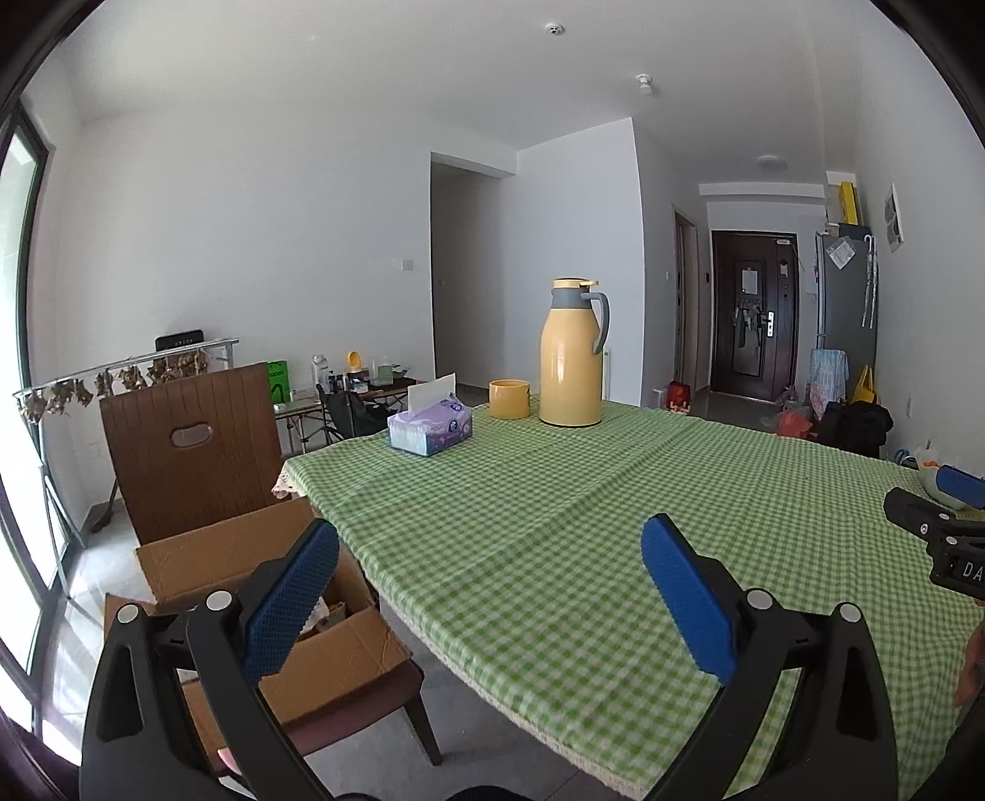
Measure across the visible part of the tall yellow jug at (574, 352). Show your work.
Actual size ≈ 12.9 cm
Opposite edges: (540, 349), (601, 355)
Apparent size = √((601 - 540)² + (355 - 349)²) = 61 px
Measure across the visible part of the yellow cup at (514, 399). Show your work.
Actual size ≈ 9.0 cm
Opposite edges: (489, 399), (529, 399)
Apparent size = 529 - 489 = 40 px
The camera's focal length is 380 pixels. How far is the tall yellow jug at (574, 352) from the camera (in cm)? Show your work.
Distance = focal length × actual size / apparent size = 380 × 12.9 / 61 = 80.4 cm
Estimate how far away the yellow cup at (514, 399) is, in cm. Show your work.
Distance = focal length × actual size / apparent size = 380 × 9.0 / 40 = 85.5 cm
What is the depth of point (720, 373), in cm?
433.4
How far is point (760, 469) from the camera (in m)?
0.52
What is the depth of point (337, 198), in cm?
229.9
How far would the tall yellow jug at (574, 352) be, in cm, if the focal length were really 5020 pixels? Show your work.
Distance = focal length × actual size / apparent size = 5020 × 12.9 / 61 = 1061.6 cm
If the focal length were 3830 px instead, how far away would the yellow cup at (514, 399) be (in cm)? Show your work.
Distance = focal length × actual size / apparent size = 3830 × 9.0 / 40 = 861.8 cm
